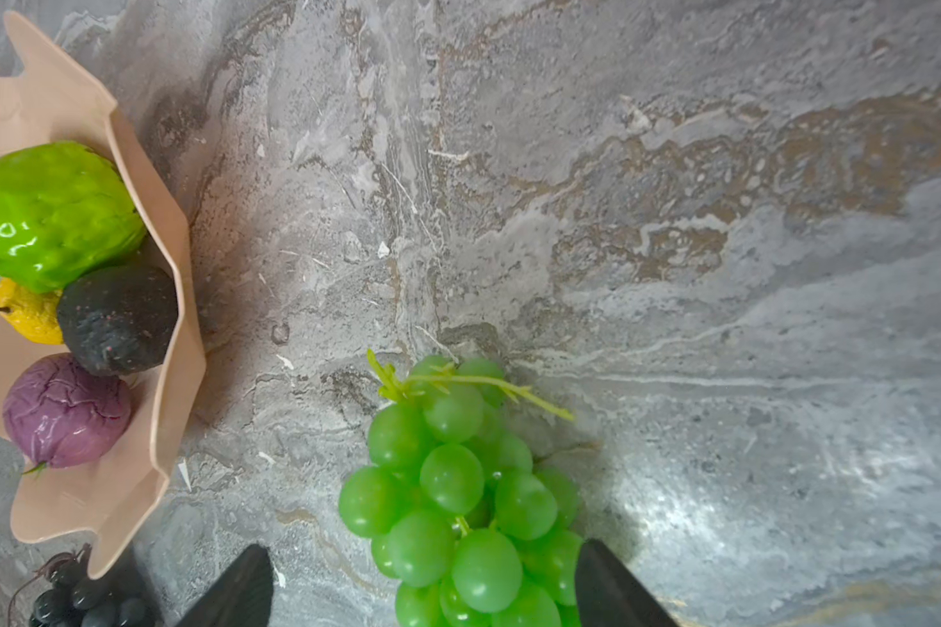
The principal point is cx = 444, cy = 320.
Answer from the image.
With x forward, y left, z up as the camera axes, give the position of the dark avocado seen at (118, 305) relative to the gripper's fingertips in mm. [104, 137, 57]
